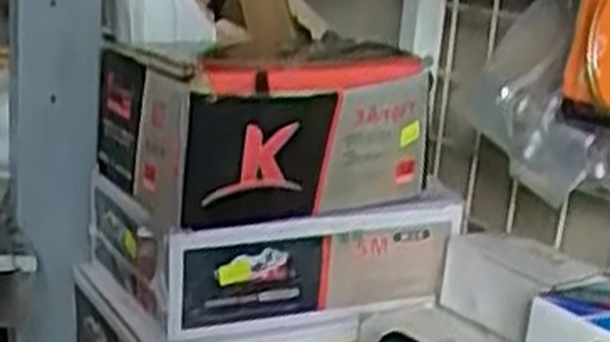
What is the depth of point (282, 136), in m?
0.703
